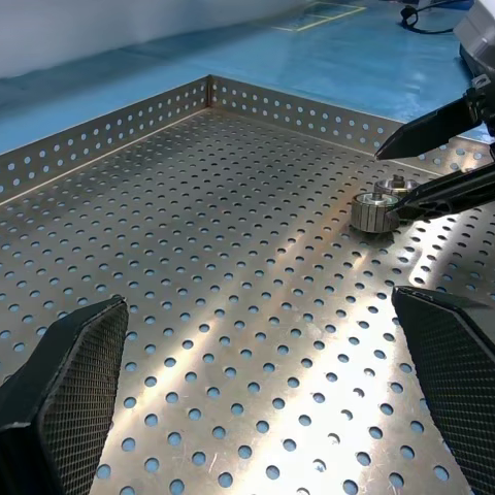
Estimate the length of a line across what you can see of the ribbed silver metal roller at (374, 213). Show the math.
Real size ≈ 3.2 cm
Edge pixels: (374, 192), (374, 232)
Apparent size = 232 - 192 = 40 px
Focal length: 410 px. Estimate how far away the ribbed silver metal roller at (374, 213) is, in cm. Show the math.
Depth = focal length * real size / apparent size = 410 * 3.2 / 40 = 32.8 cm
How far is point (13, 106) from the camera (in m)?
0.552
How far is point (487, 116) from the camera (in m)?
0.256
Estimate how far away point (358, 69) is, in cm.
68.0
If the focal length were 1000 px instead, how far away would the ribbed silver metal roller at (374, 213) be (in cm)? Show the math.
Depth = focal length * real size / apparent size = 1000 * 3.2 / 40 = 80.0 cm
